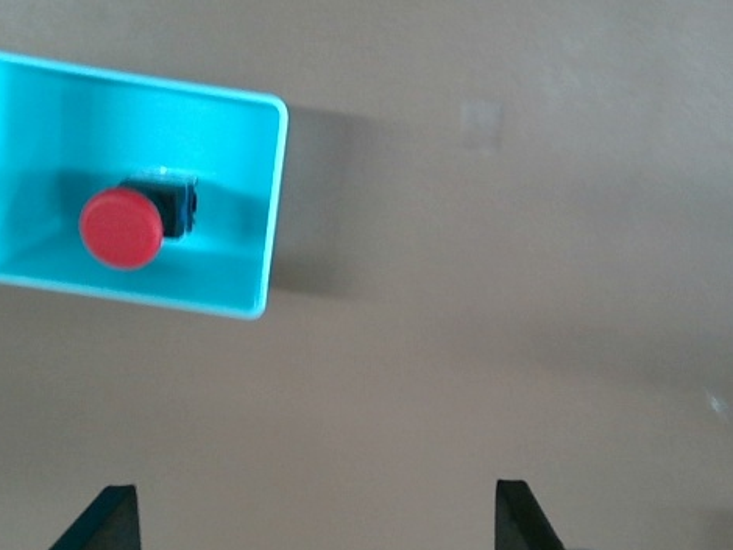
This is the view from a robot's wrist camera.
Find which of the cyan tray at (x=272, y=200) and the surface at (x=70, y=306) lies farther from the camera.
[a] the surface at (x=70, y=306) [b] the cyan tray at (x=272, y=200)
[a]
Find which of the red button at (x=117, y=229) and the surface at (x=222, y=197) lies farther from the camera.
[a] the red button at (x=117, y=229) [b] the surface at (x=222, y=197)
[b]
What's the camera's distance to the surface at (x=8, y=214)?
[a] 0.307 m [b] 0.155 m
[a]
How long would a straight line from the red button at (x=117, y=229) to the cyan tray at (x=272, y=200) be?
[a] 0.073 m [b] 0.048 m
[a]
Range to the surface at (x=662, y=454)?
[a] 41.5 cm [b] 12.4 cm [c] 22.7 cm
[a]
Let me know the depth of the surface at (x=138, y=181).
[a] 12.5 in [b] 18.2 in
[a]
